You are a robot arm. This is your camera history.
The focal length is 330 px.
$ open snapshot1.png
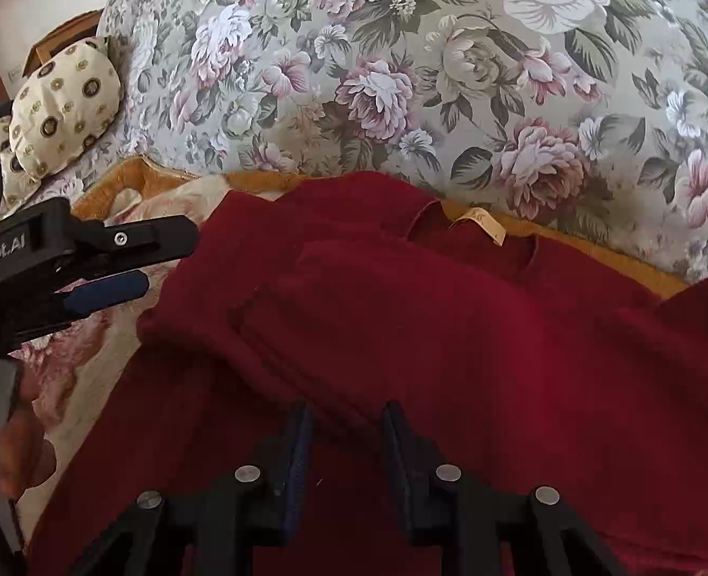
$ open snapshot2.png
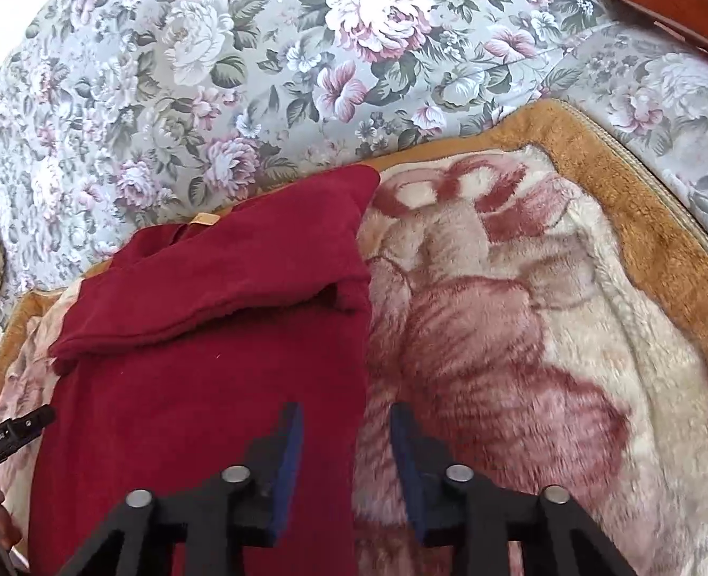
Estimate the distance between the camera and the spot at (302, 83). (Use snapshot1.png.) The spot at (302, 83) is at a depth of 29.0 cm.
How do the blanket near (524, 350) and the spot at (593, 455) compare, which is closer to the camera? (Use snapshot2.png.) Looking at the blanket near (524, 350) and the spot at (593, 455), the camera sits closer to the spot at (593, 455).
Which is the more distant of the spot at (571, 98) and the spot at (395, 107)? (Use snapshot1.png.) Between the spot at (571, 98) and the spot at (395, 107), the object deeper in the scene is the spot at (395, 107).
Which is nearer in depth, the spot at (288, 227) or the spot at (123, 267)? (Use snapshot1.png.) Looking at the spot at (288, 227) and the spot at (123, 267), the camera sits closer to the spot at (123, 267).
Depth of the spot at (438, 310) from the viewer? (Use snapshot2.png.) The spot at (438, 310) lies at roughly 17.3 cm from the camera.
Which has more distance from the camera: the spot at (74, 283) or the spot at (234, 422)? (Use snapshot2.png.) Of the spot at (234, 422) and the spot at (74, 283), the camera is farther from the spot at (74, 283).
